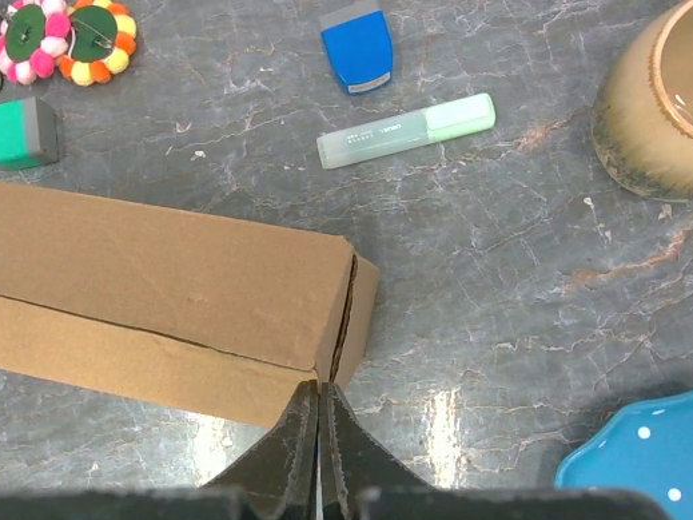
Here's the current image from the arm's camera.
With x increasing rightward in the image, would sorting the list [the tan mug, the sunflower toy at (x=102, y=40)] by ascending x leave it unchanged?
no

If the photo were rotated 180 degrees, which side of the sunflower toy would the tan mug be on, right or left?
left

